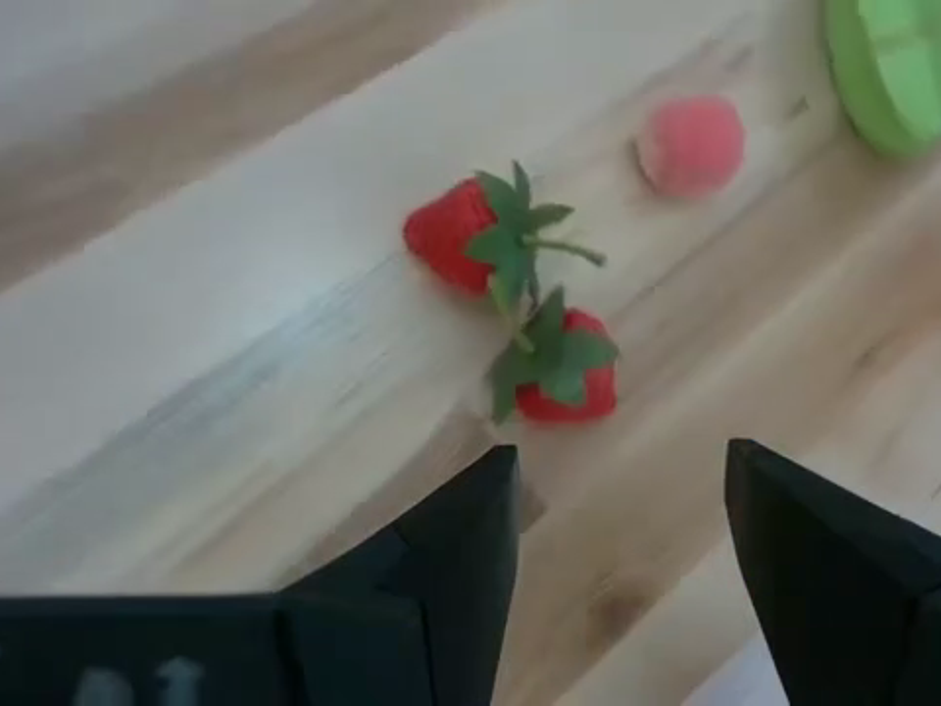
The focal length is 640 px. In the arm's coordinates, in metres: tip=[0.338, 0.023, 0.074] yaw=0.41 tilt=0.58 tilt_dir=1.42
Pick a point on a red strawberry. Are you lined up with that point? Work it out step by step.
Red strawberry: pixel (551, 373)
Going straight down, the gripper lands at: (507, 461)
Gap right in the picture ≈ 0.004 m
Gap up in the picture ≈ 0.022 m
Picture right, in the arm's axes = (cos(yaw), sin(yaw)) = (cos(0.41), sin(0.41)) = (0.917, 0.399)
Picture up, in the arm's axes = (-sin(yaw), cos(yaw)) = (-0.399, 0.917)
Move = gap right × picture right + gap up × picture up = 0.004 × (0.917, 0.399) + 0.022 × (-0.399, 0.917) = (-0.005, 0.022) m
New position = tip + move = (0.338, 0.023) + (-0.005, 0.022) = (0.333, 0.045) m
Distance to move = √((-0.005)² + 0.022²) = 0.023 m
Lined up (within 0.02 m)? 0.023 ≥ 0.02, so no
